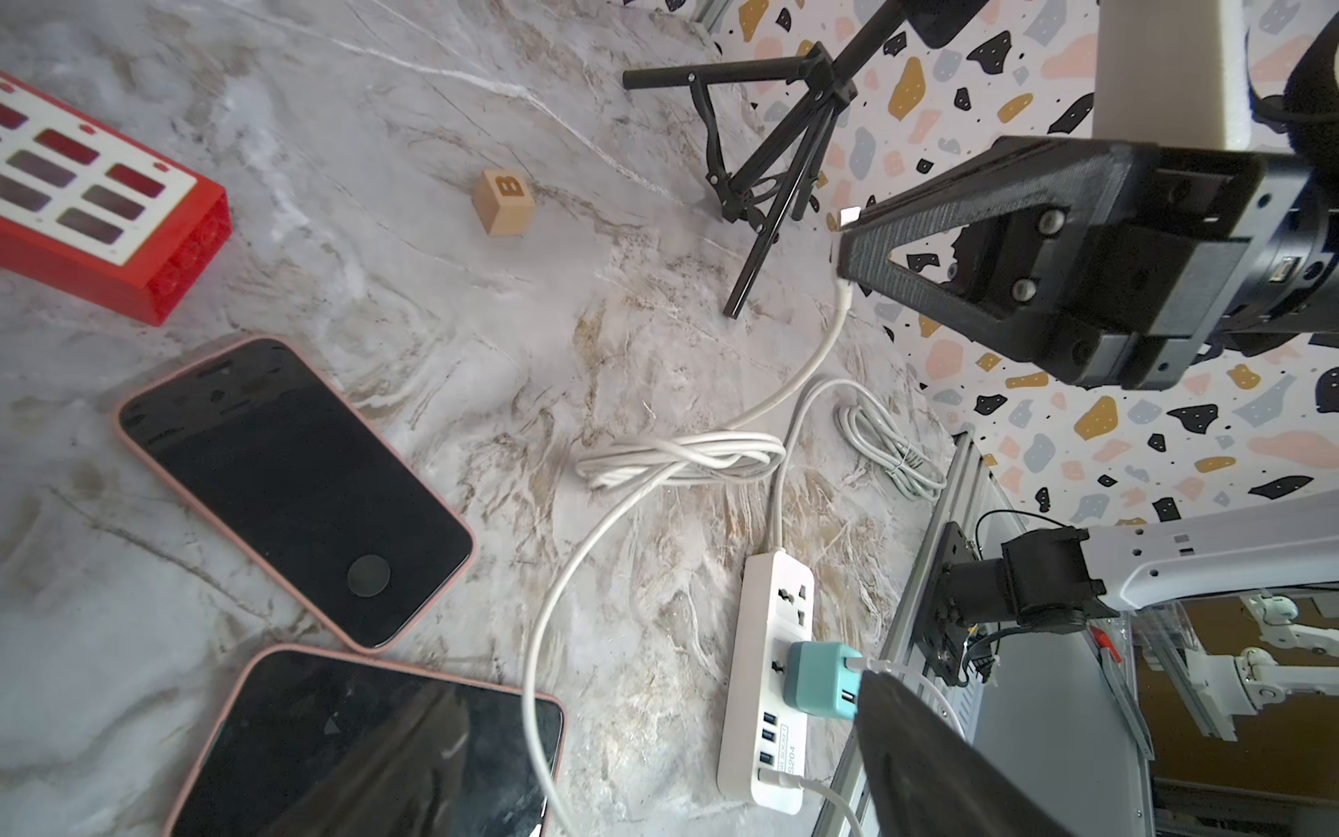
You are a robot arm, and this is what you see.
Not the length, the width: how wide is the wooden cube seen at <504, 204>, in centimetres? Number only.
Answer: 4.5
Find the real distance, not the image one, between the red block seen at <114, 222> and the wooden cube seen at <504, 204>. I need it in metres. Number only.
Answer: 0.189
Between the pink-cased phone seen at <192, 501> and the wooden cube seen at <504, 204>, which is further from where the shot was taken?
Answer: wooden cube
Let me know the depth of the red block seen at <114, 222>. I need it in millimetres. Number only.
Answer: 198
